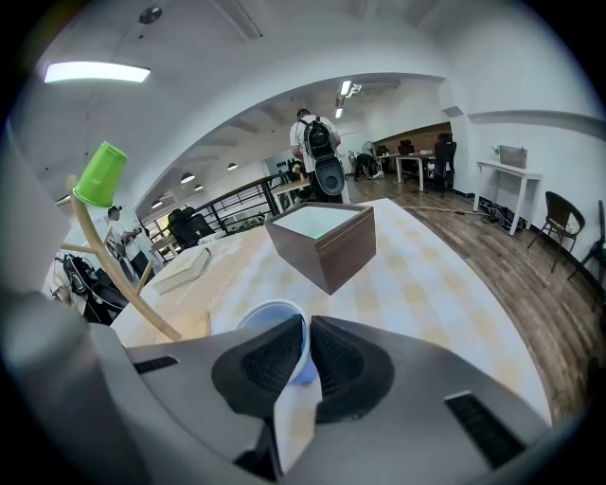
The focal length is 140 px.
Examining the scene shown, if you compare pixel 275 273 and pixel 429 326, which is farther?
pixel 275 273

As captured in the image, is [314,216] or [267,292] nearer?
[267,292]

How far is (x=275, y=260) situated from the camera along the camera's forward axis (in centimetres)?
35.8

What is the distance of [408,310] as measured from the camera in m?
0.158

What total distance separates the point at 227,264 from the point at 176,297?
0.195 m

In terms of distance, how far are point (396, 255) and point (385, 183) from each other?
15.777 ft

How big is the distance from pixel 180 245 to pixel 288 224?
110.33 inches

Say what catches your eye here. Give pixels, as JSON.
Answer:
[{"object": "blue cup", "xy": [264, 315]}]

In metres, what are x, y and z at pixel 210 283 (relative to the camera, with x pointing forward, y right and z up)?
(0.348, -0.263, -0.105)

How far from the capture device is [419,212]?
1979 millimetres

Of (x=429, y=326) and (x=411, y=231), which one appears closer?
(x=429, y=326)

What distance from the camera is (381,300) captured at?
0.606 feet

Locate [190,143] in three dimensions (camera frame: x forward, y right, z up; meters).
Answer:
(2.059, -2.321, 2.064)

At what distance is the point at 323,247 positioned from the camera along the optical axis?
0.587 ft

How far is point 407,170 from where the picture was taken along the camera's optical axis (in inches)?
138.00

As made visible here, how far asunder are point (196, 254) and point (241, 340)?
1.831 feet

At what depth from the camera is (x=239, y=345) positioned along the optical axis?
2.45 inches

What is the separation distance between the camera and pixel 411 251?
0.242 metres
